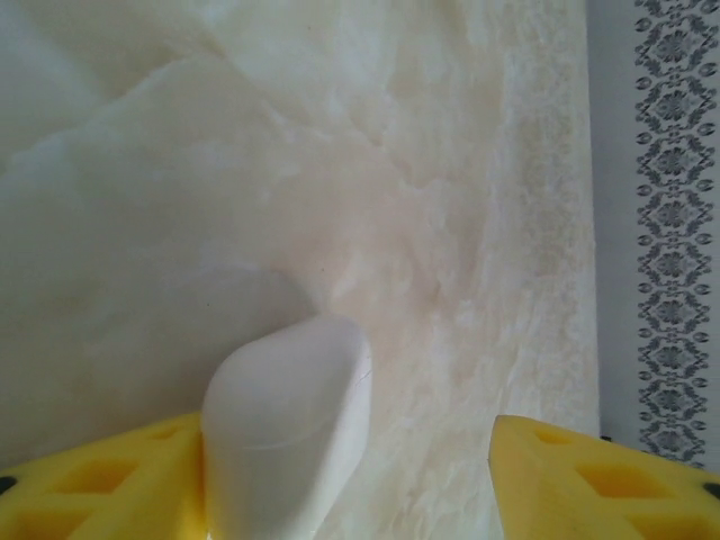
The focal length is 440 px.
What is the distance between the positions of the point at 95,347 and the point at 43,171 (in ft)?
0.108

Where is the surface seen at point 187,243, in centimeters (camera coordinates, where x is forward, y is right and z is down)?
(9.8, -3.7, -0.7)

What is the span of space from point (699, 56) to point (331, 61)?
50.8 cm

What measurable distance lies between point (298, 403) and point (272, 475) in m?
0.013

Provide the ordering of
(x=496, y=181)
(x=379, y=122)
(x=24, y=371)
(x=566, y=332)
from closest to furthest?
(x=24, y=371), (x=379, y=122), (x=496, y=181), (x=566, y=332)

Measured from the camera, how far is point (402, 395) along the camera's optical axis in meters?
0.172

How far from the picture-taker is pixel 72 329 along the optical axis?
8.0 cm

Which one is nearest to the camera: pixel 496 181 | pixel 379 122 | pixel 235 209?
pixel 235 209

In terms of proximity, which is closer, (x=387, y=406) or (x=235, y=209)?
(x=235, y=209)

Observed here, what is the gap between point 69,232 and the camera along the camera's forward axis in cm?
7.9

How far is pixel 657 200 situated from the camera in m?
0.506

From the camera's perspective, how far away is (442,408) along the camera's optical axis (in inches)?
7.89

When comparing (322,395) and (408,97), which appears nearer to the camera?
(322,395)

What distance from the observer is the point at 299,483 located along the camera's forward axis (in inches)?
3.22

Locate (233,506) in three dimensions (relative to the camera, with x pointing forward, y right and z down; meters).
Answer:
(0.078, -0.021, 0.042)

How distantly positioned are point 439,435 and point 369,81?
15.0 cm

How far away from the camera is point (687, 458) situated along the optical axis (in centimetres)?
56.1

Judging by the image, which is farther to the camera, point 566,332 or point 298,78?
point 566,332

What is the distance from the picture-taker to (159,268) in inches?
3.66

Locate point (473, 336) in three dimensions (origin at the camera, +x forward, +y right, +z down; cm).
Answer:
(22.5, 6.1, 3.2)

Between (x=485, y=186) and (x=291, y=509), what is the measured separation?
197mm

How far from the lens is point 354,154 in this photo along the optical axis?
14.5 cm

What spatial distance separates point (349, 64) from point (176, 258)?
0.087m
